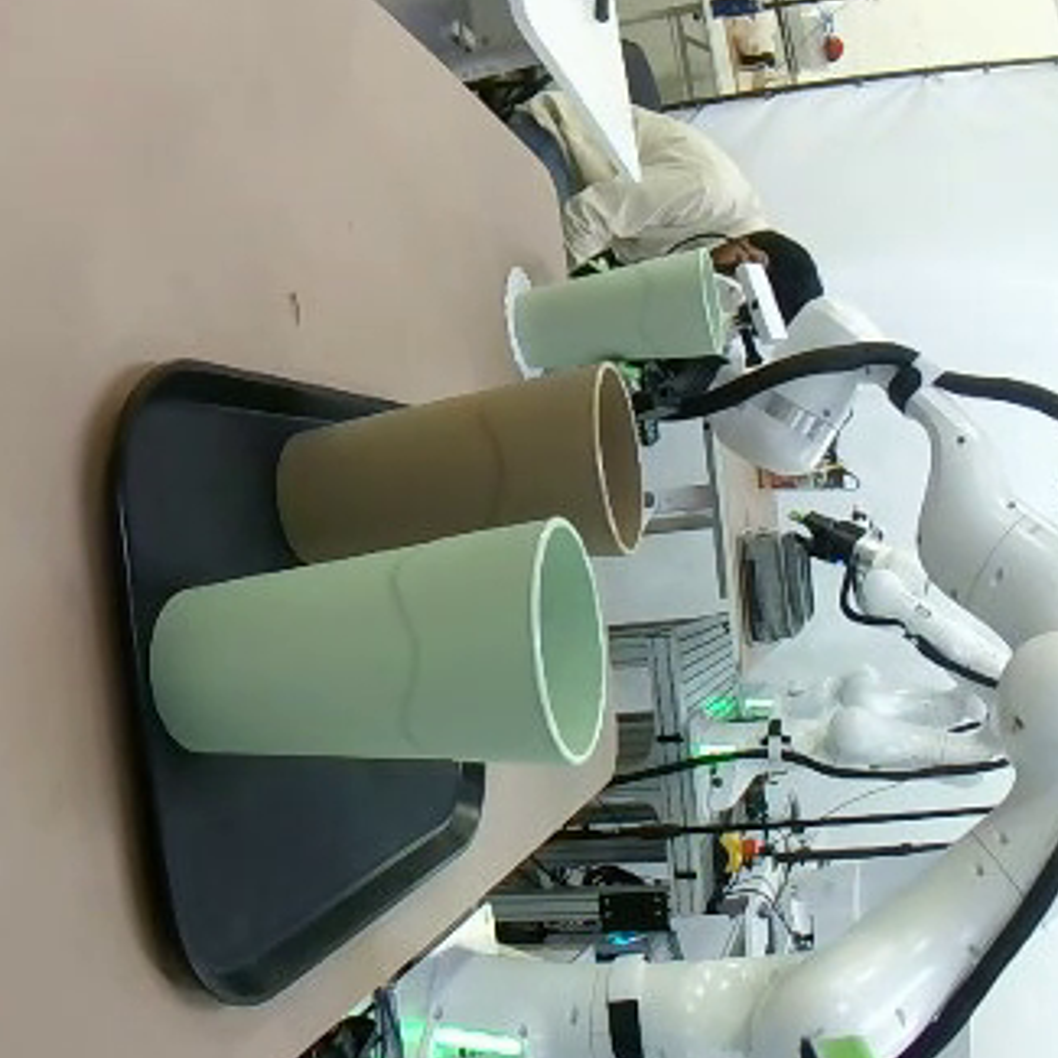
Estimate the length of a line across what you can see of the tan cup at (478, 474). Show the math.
Actual size ≈ 17.1 cm
Opposite edges: (277, 497), (640, 457)
Size in the image = sqrt((640 - 277)^2 + (497 - 457)^2) = 365 px
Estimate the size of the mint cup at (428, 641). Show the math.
Actual size ≈ 17.3 cm
Opposite edges: (151, 641), (603, 641)
Size in the image = 603 - 151 = 452 px
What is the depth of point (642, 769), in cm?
237.5
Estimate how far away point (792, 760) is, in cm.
239.4
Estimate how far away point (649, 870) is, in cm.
256.0
